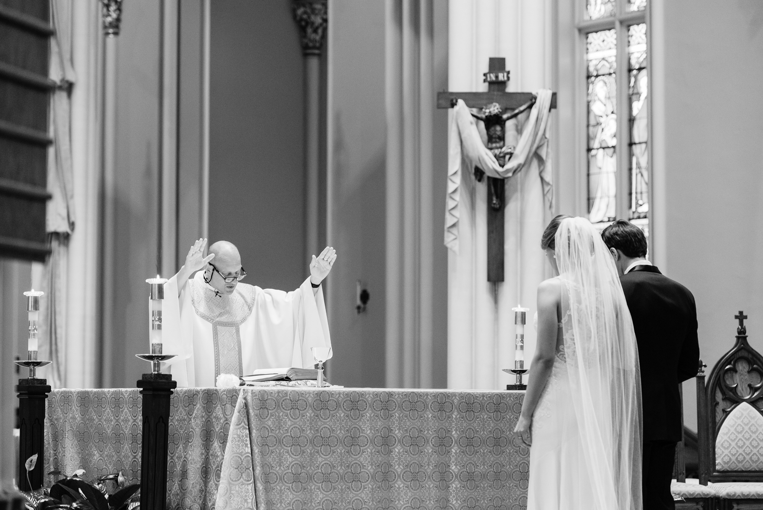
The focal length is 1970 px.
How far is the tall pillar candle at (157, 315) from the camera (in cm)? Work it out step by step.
Edge pixels: (156, 275), (156, 354)
Real size ≈ 35.4 cm
Size in pixels = 354 − 275 = 79 px
Depth = focal length × real size ÷ size in pixels = 1970 × 35.4 ÷ 79 = 882.8 cm
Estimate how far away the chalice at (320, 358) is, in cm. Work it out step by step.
Edge pixels: (315, 347), (321, 387)
Real size ≈ 19.7 cm
Size in pixels = √((321 − 315)² + (387 − 347)²) = 40 px
Depth = focal length × real size ÷ size in pixels = 1970 × 19.7 ÷ 40 = 970.2 cm
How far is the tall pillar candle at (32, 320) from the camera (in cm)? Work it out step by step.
Edge pixels: (34, 289), (28, 359)
Real size ≈ 35.6 cm
Size in pixels = √((34 − 28)² + (359 − 289)²) = 70 px
Depth = focal length × real size ÷ size in pixels = 1970 × 35.6 ÷ 70 = 1001.9 cm
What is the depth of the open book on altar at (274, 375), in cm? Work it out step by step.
Edge pixels: (240, 377), (317, 375)
Real size ≈ 38.3 cm
Size in pixels = √((317 − 240)² + (377 − 375)²) = 77 px
Depth = focal length × real size ÷ size in pixels = 1970 × 38.3 ÷ 77 = 979.9 cm
